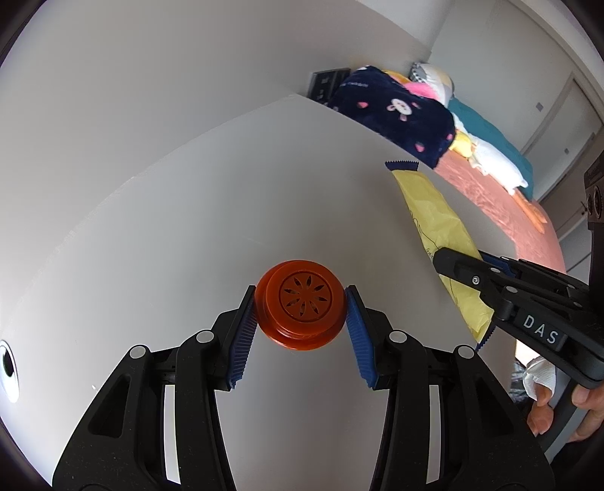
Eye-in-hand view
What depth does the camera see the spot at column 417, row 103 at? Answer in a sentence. The estimated depth of the spot at column 417, row 103 from the camera is 15.4in.
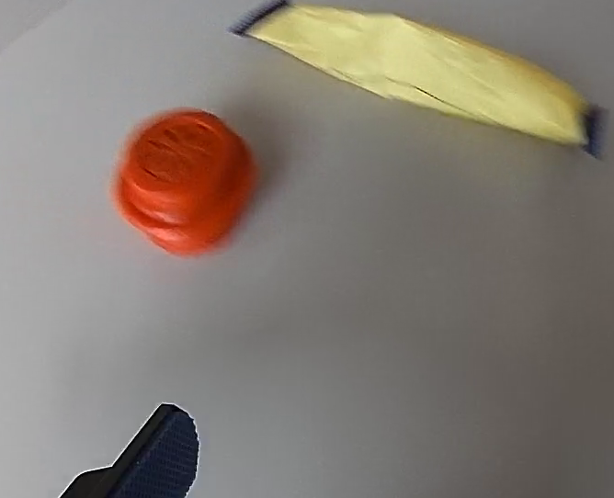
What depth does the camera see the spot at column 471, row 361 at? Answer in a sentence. The estimated depth of the spot at column 471, row 361 from the camera is 6.4in.
